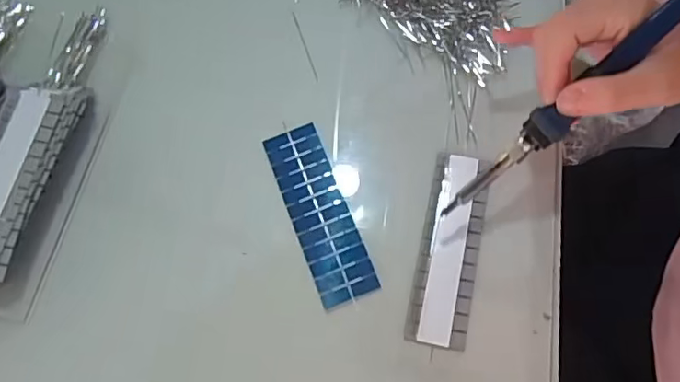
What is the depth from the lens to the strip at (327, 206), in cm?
39.0
